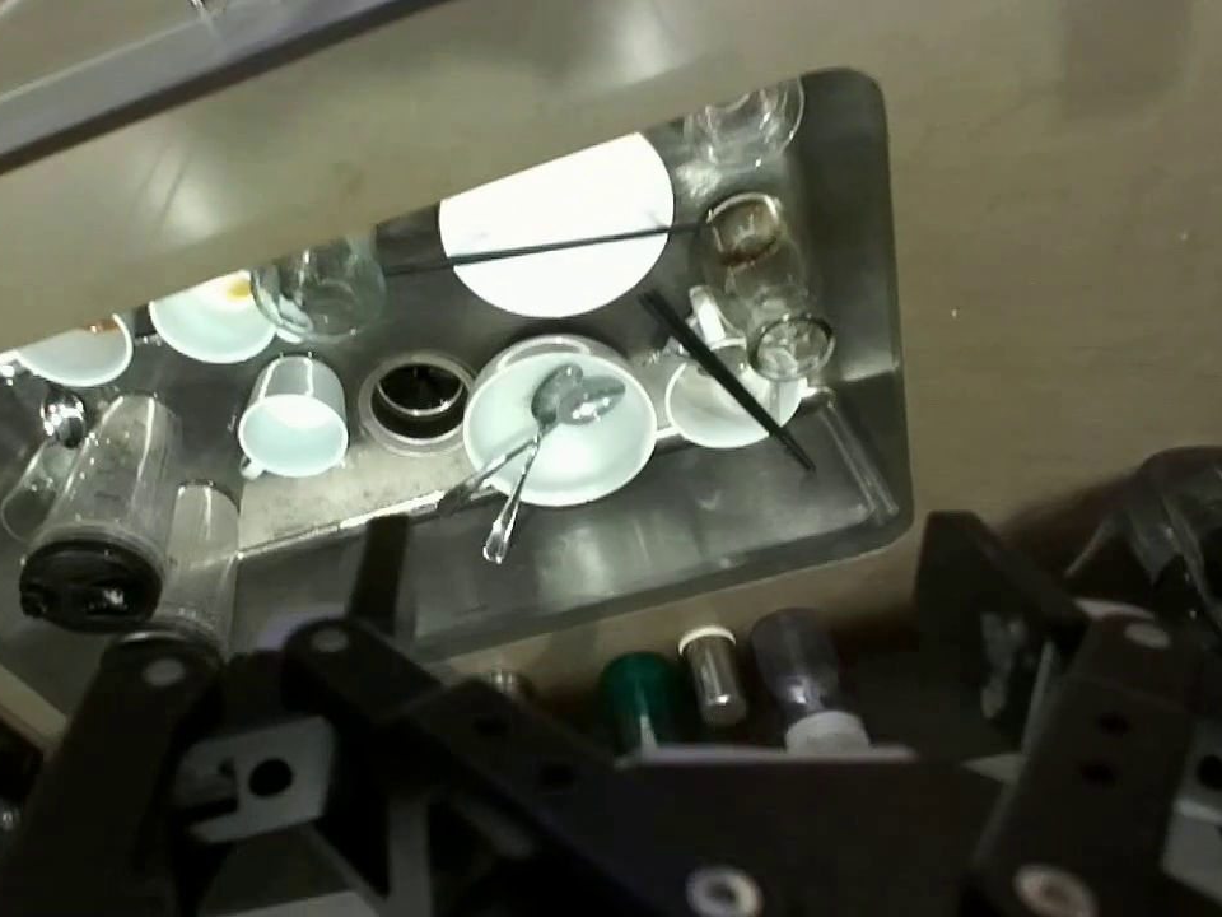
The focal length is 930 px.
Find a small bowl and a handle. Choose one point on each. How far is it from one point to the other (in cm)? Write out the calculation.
Small bowl: at (596, 456), depth: about 82.9 cm
Handle: at (499, 536), depth: about 84.3 cm
Offset across the image: about 11.2 cm
Depth offset = 84.3 - 82.9 = 1.4 cm
Total distance = sqrt(offset across the image^2 + depth offset^2) = sqrt(11.2^2 + 1.4^2) = 11.3 cm
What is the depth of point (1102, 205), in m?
0.531
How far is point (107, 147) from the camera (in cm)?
47.8
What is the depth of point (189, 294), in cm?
70.0
